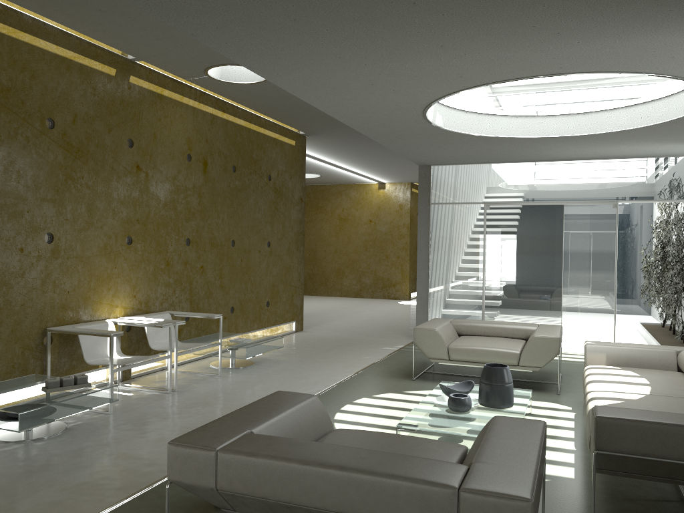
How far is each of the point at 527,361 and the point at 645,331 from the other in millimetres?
4733

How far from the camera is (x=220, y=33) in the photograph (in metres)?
3.62

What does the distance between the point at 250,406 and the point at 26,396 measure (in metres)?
2.18

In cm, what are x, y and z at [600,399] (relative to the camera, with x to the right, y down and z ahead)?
(171, 95, 392)

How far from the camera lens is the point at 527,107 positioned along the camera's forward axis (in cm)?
648

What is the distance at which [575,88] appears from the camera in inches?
224

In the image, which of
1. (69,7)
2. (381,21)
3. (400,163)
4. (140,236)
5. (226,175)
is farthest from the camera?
(400,163)

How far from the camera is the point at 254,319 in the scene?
8.54 meters

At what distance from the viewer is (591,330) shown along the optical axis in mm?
8183

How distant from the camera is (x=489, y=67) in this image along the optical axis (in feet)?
13.8

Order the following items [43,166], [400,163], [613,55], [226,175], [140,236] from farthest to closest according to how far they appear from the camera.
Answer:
[400,163]
[226,175]
[140,236]
[43,166]
[613,55]

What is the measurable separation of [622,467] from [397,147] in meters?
5.16

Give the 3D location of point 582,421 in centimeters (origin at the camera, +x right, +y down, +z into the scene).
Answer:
(198, 136, 489)

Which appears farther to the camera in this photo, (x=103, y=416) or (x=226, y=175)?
(x=226, y=175)

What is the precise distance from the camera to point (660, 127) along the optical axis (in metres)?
6.12

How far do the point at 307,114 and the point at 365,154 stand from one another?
141 inches

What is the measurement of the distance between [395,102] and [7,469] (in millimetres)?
4021

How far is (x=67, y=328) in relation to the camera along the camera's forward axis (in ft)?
16.9

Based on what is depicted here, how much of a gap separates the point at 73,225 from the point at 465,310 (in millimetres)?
5609

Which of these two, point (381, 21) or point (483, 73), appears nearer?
point (381, 21)

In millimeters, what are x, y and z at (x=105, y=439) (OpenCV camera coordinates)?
(-1702, 1313, 4258)

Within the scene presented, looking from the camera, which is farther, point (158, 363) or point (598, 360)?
point (158, 363)

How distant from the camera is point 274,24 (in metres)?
3.46
